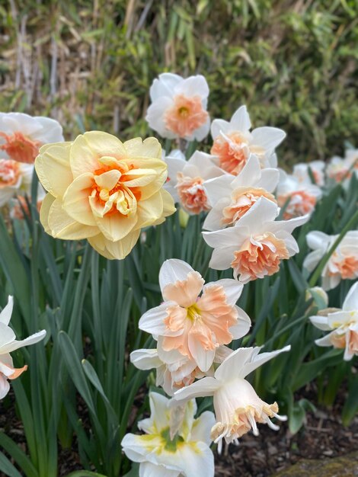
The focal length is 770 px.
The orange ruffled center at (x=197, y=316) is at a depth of 57.3 cm.
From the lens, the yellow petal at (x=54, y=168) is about 56.2 cm away.
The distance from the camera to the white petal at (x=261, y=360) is 59.3 cm.
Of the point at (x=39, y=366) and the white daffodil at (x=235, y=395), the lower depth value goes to the white daffodil at (x=235, y=395).
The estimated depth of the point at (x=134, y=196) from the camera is 55.7 cm.
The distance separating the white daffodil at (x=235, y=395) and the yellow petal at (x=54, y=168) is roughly 21.4 cm.
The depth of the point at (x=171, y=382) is 58.7 cm.
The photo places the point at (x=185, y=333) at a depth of 56.2 cm.
